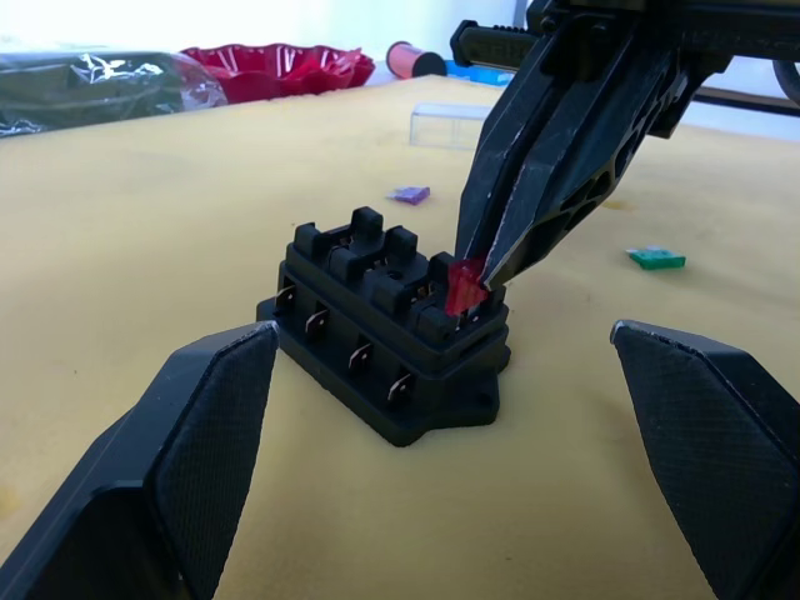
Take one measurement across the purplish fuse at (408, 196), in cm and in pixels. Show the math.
True size ≈ 2.2 cm
Endpoints: (389, 196), (429, 196)
Apparent size = 429 − 389 = 40 px
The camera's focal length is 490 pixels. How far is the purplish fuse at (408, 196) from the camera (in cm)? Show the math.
Distance = focal length × true size / apparent size = 490 × 2.2 / 40 = 26.9 cm
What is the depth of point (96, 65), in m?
0.402
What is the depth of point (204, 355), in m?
0.077
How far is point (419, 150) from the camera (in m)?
0.362
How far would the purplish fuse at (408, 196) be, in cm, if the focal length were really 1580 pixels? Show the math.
Distance = focal length × true size / apparent size = 1580 × 2.2 / 40 = 86.9 cm
